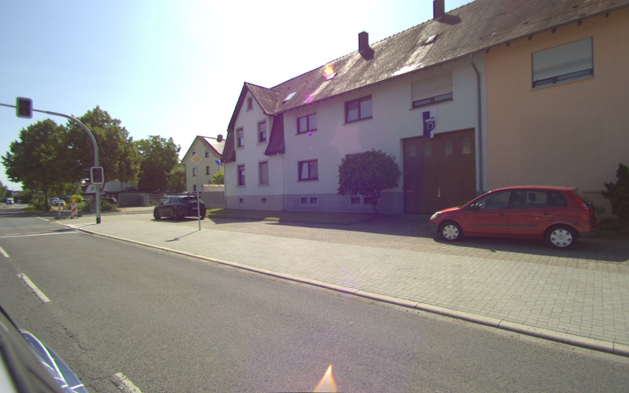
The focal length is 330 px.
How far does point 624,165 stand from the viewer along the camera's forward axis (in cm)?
1024

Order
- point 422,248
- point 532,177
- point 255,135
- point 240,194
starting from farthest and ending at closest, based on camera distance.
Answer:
point 240,194 → point 255,135 → point 532,177 → point 422,248

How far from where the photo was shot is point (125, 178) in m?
40.3

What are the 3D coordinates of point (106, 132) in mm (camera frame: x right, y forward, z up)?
(-25233, 40616, 7557)

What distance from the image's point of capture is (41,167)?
132 ft

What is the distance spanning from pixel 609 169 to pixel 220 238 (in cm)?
1332

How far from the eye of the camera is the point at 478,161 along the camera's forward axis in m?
13.4

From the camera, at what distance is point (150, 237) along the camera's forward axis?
13225 millimetres

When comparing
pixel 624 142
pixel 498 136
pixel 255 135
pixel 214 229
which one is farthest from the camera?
pixel 255 135

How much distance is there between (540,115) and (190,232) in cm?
1454

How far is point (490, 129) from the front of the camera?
13.1m

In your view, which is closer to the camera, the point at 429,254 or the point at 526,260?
the point at 526,260

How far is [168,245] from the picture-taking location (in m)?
10.9

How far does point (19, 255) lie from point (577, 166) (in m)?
17.8

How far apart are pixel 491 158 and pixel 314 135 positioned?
34.2ft

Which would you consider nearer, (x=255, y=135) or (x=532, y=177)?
(x=532, y=177)

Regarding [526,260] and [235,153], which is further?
[235,153]

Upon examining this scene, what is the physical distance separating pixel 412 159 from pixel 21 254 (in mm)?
16117

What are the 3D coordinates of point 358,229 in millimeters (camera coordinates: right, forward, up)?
(1980, 13244, -1333)

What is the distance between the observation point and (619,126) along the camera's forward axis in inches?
406

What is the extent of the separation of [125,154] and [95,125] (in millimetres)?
4495

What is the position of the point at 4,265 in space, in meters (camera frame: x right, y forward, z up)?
(-7.26, 7.77, -1.63)

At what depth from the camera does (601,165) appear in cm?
1065
